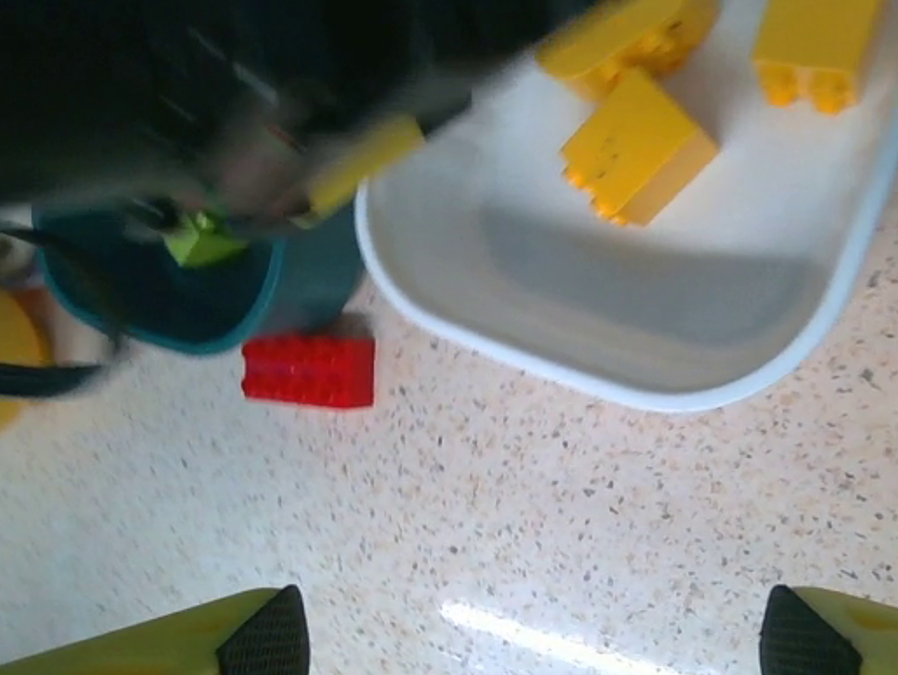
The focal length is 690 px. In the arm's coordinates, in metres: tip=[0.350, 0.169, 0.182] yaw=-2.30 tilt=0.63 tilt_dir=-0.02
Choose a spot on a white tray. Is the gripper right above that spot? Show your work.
White tray: at (661, 387)
Spot straight below the gripper: (733, 461)
Gap right in the image ≈ -0.010 m
Gap up in the image ≈ 0.028 m
Image right, in the arm's axes = (cos(yaw), sin(yaw)) = (cos(-2.30), sin(-2.30)) = (-0.666, -0.746)
Image up, in the arm's axes = (-sin(yaw), cos(yaw)) = (0.746, -0.666)
Move = gap right × image right + gap up × image up = -0.010 × (-0.666, -0.746) + 0.028 × (0.746, -0.666) = (0.028, -0.011) m
Target = tip + move = (0.350, 0.169) + (0.028, -0.011) = (0.378, 0.158) m
Length of the move = √(0.028² + (-0.011)²) = 0.030 m
Lined up (within 0.02 m)? 0.030 ≥ 0.02, so no
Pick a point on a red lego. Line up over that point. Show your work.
Red lego: at (310, 369)
Spot straight below the gripper: (733, 461)
Gap right in the image ≈ -0.183 m
Gap up in the image ≈ 0.035 m
Image right, in the arm's axes = (cos(yaw), sin(yaw)) = (cos(-2.30), sin(-2.30)) = (-0.666, -0.746)
Image up, in the arm's axes = (-sin(yaw), cos(yaw)) = (0.746, -0.666)
Move = gap right × image right + gap up × image up = -0.183 × (-0.666, -0.746) + 0.035 × (0.746, -0.666) = (0.148, 0.113) m
Target = tip + move = (0.350, 0.169) + (0.148, 0.113) = (0.498, 0.282) m
Length of the move = √(0.148² + 0.113²) = 0.186 m
Already lined up (within 0.02 m)? 0.186 ≥ 0.02, so no
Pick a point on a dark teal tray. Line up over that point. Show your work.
Dark teal tray: at (172, 299)
Spot straight below the gripper: (733, 461)
Gap right in the image ≈ -0.278 m
Gap up in the image ≈ 0.072 m
Image right, in the arm's axes = (cos(yaw), sin(yaw)) = (cos(-2.30), sin(-2.30)) = (-0.666, -0.746)
Image up, in the arm's axes = (-sin(yaw), cos(yaw)) = (0.746, -0.666)
Move = gap right × image right + gap up × image up = -0.278 × (-0.666, -0.746) + 0.072 × (0.746, -0.666) = (0.239, 0.159) m
Target = tip + move = (0.350, 0.169) + (0.239, 0.159) = (0.589, 0.328) m
Length of the move = √(0.239² + 0.159²) = 0.287 m
Already lined up (within 0.02 m)? 0.287 ≥ 0.02, so no
